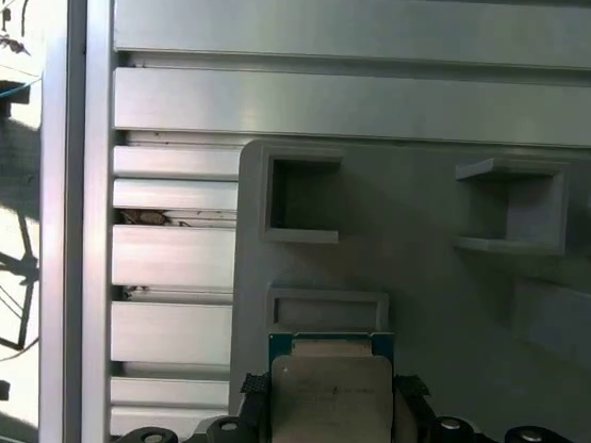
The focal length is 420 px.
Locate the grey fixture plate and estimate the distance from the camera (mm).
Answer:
(445, 288), 208 mm

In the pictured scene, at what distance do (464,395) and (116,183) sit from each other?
0.683 feet

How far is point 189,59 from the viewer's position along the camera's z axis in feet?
0.708

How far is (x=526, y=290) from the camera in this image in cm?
20.0

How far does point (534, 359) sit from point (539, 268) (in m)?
0.047

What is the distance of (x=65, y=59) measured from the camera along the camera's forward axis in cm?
21.5

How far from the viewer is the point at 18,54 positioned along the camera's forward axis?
1.049 meters

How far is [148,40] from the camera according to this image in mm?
215

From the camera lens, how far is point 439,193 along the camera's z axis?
8.15 inches

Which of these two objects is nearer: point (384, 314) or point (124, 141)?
point (384, 314)

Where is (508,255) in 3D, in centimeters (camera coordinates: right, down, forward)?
(10.7, 1.7, 20.8)

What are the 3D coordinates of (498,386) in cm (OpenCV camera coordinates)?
(10.4, 8.4, 21.0)

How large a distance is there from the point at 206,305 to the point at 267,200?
0.249 feet

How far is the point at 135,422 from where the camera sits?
219 mm

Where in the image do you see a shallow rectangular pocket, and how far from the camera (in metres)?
[326,310], 0.198 metres

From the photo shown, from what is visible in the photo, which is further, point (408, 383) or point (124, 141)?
point (124, 141)

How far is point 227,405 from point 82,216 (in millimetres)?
123

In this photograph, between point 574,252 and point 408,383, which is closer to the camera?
point 408,383

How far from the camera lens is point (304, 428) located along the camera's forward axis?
5.52 inches
